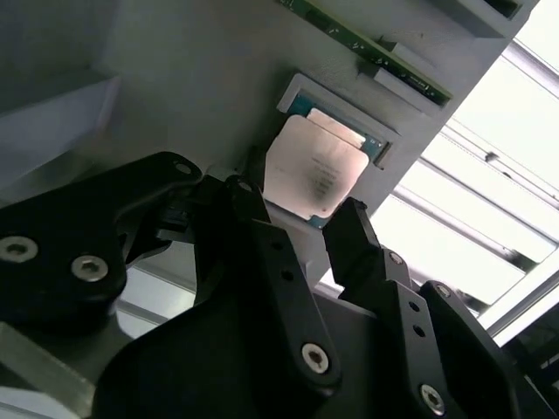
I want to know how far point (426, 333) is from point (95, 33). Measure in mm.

168 mm.

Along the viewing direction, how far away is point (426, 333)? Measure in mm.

83 mm.

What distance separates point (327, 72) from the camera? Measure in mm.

153 mm.

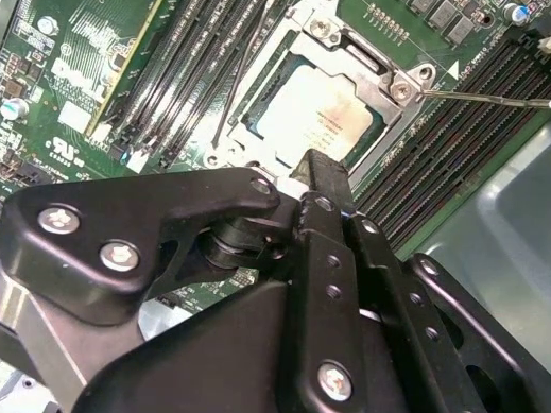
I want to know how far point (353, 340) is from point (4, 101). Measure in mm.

213 mm.

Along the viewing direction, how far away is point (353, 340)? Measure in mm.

73 mm.

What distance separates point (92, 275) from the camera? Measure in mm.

65 mm.

